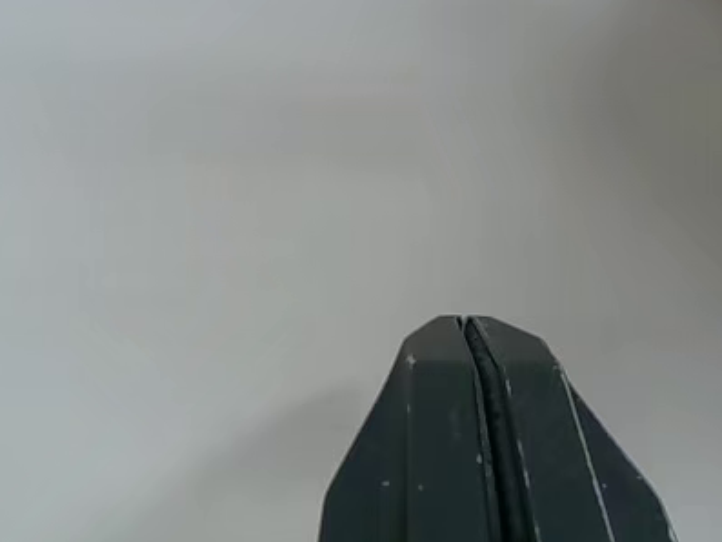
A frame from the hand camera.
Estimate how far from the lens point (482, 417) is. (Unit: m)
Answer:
0.068 m
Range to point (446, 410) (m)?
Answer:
0.068 m
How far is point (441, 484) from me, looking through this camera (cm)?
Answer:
6.0 cm
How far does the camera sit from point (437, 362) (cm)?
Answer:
7.4 cm
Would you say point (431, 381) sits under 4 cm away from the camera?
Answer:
no
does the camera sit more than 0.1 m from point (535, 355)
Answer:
no
